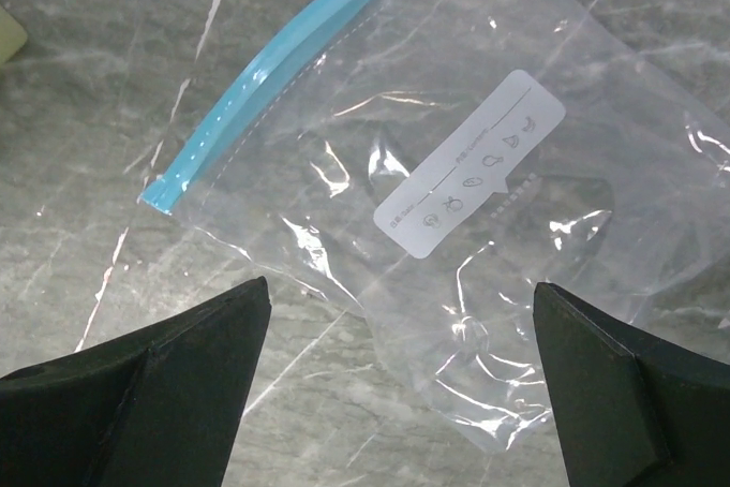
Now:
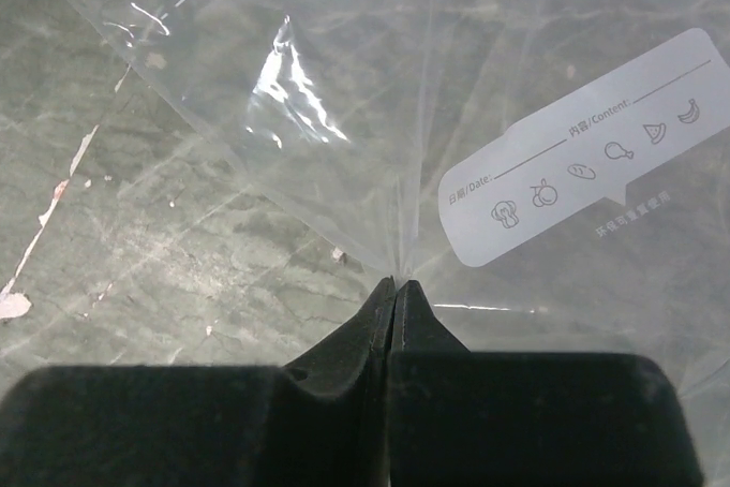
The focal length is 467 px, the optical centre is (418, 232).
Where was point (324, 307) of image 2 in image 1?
[300, 328]
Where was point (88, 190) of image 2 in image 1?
[127, 272]
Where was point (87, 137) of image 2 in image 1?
[122, 236]
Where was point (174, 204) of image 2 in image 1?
[187, 273]
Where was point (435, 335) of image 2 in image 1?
on the gripper
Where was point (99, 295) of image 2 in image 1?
hidden
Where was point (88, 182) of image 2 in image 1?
[126, 267]
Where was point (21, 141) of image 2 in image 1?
[77, 245]
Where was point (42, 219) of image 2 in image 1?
[97, 296]
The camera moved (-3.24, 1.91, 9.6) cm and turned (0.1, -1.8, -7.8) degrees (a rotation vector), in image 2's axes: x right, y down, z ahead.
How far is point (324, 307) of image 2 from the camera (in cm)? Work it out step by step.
In image 1: (300, 328)
Lens distortion: small
Corrected for the turn = (300, 328) rotated by (-0.1, 1.8, 7.8) degrees = (304, 312)
Shift in x = 304 - 324 = -20 px
Pixels from centre = 304 - 418 = -114 px
Depth = (focal length * move right - pixels from centre * move ahead) / shift = (467 * (-3.24) - (-114) * 9.6) / (-20) = (-1513.08 - (-1094.4)) / (-20) = -418.68 / (-20) = 20.9 cm
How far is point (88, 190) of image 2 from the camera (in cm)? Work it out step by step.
In image 1: (127, 272)
Lens distortion: small
Corrected for the turn = (127, 272) rotated by (-0.1, 1.8, 7.8) degrees = (144, 234)
Shift in x = 144 - 88 = 56 px
Pixels from centre = 144 - 418 = -274 px
Depth = (focal length * move right - pixels from centre * move ahead) / shift = (467 * (-3.24) - (-274) * 9.6) / 56 = (-1513.08 - (-2630.4)) / 56 = 1117.32 / 56 = 20.0 cm
